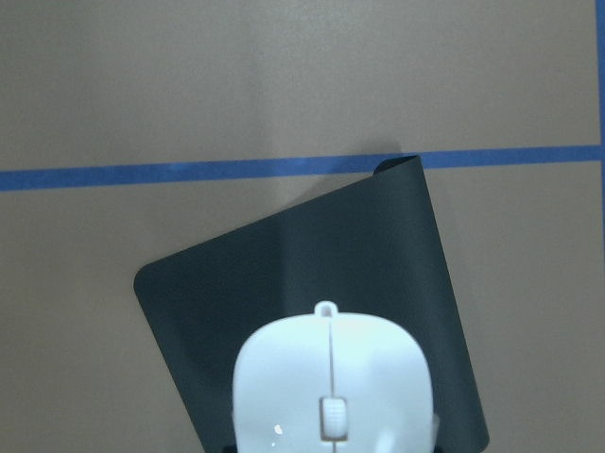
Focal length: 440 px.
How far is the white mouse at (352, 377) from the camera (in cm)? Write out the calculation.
Actual size ≈ 7.2 cm
Endpoints: (233, 377), (429, 377)
Size in the image = 429 − 233 = 196 px
Distance from the camera = focal length × actual size / size in the image = 440 × 7.2 / 196 = 16.2 cm
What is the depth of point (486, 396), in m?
0.266
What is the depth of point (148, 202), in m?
0.228
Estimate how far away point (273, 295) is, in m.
0.237
